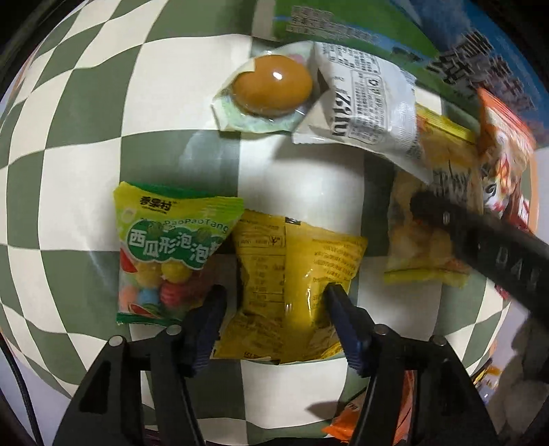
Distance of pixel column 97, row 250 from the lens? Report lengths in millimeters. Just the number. 108
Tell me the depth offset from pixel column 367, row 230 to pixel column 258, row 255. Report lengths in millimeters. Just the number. -23
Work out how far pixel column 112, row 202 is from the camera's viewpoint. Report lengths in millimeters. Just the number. 110
